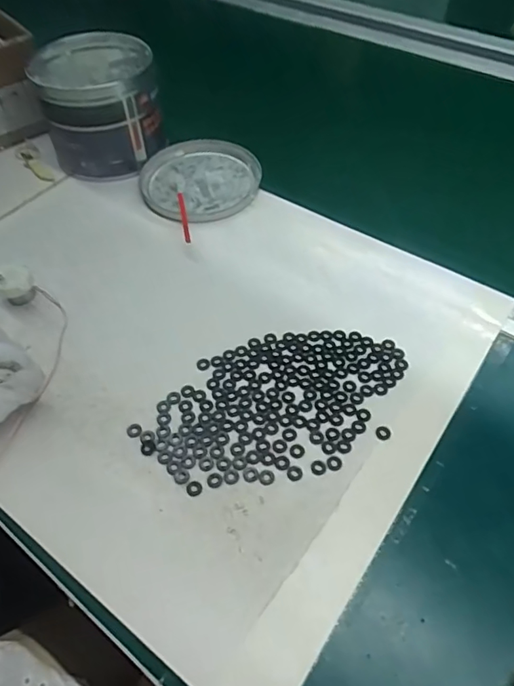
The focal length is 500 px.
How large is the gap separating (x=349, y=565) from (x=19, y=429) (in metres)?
0.25

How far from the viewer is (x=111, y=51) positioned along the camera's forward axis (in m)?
0.55

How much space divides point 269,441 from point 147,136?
0.37 meters

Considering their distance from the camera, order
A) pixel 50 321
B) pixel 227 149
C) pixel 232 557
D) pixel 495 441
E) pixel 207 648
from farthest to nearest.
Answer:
1. pixel 227 149
2. pixel 50 321
3. pixel 495 441
4. pixel 232 557
5. pixel 207 648

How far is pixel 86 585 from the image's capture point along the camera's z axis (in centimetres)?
30.3

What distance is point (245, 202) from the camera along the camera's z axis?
0.52 m

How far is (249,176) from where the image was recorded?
54.5 cm

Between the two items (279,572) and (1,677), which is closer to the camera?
(279,572)

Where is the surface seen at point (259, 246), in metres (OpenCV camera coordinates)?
(0.003, -0.093, 0.480)

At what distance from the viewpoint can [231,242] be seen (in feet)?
1.60

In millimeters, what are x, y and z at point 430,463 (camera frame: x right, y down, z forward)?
(121, 84, 345)

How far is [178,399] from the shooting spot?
1.240 ft

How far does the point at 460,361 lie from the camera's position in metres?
0.40

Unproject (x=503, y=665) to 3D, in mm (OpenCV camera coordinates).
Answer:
(135, 176, 271)

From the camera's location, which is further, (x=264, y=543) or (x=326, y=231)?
(x=326, y=231)

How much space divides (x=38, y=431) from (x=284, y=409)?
0.18 meters

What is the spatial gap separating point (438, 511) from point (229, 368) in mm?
182

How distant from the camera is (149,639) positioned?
28.4cm

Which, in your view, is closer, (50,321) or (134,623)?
(134,623)

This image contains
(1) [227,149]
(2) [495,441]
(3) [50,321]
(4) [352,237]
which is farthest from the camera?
(1) [227,149]

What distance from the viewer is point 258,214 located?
50.5cm

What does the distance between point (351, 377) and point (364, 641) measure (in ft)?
0.59

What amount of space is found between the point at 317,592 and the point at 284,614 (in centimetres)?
2.3
